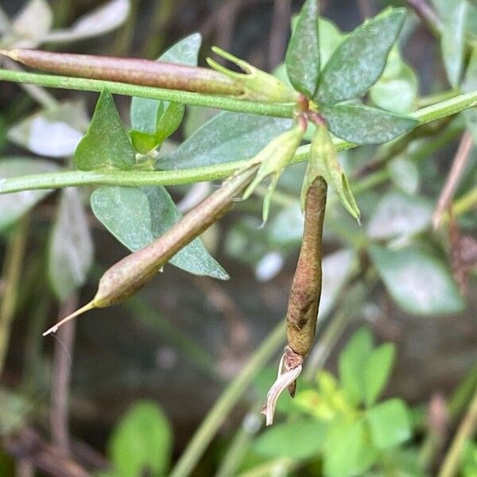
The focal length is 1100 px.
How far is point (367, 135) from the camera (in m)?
0.108
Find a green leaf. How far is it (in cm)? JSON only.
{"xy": [149, 225], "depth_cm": 12.0}
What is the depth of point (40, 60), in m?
0.105
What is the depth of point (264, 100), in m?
0.106
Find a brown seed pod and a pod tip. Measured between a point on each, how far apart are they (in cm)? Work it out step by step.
Brown seed pod: pixel (162, 248), depth ≈ 10.7 cm
Pod tip: pixel (69, 317), depth ≈ 10.6 cm
Difference in the image plane ≈ 1.1 cm
Depth difference = 10.7 − 10.6 = 0.1 cm
Total distance = √(difference in the image plane² + depth difference²) = √(1.1² + 0.1²) = 1.1 cm
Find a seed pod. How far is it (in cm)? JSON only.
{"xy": [302, 298], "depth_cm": 10.8}
